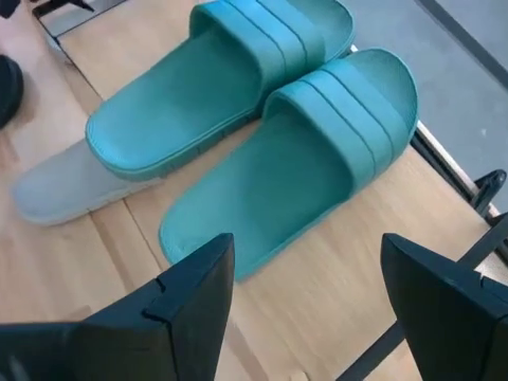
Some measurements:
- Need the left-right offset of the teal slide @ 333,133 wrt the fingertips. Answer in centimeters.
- 2.4 cm to the right
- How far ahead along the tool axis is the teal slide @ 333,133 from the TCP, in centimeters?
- approx. 14.6 cm
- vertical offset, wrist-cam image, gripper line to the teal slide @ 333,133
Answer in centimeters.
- 0.8 cm up
